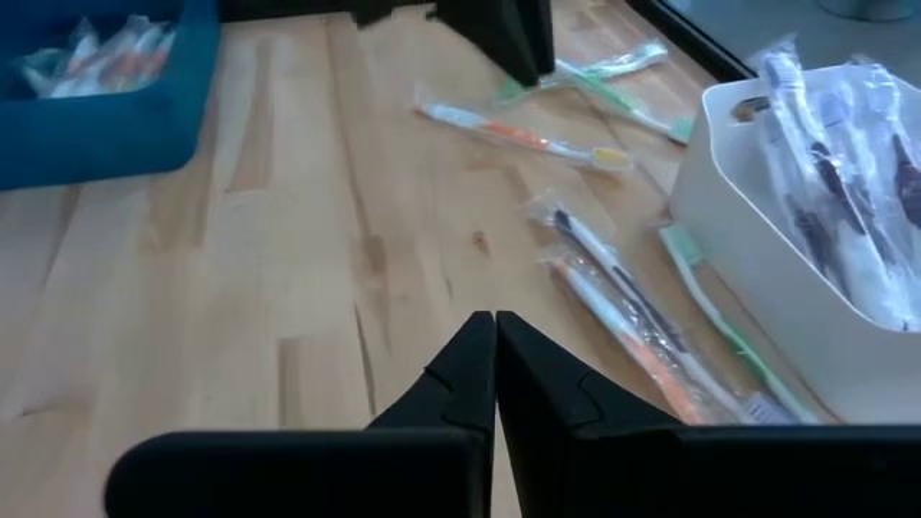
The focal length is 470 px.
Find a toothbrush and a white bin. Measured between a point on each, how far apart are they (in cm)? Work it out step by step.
Toothbrush: pixel (602, 158), depth ~ 35.4 cm
White bin: pixel (855, 359), depth ~ 20.8 cm
Offset in the image plane ~ 13.8 cm
Depth offset = 35.4 - 20.8 = 14.6 cm
Distance = sqrt(offset in the image plane**2 + depth offset**2) = sqrt(13.8**2 + 14.6**2) = 20.1 cm
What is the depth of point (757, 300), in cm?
25.7
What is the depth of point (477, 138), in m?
0.370
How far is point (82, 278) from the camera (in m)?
0.276
